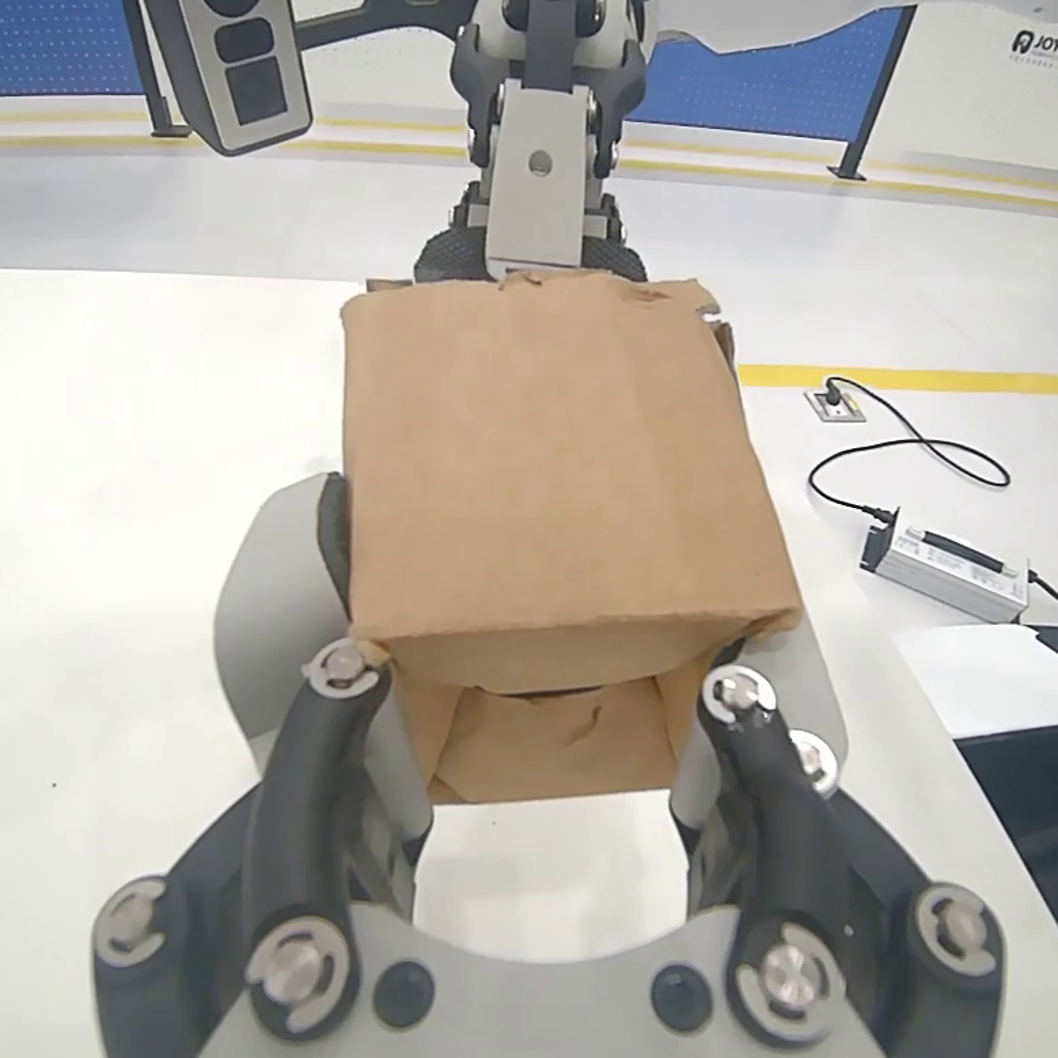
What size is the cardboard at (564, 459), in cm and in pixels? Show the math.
Physical size ≈ 10.3 cm
Edge pixels: (552, 276), (588, 792)
Size in pixels = √((588 − 552)² + (792 − 276)²) = 517 px
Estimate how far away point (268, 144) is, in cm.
20.1
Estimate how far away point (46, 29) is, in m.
2.161
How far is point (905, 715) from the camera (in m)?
0.306
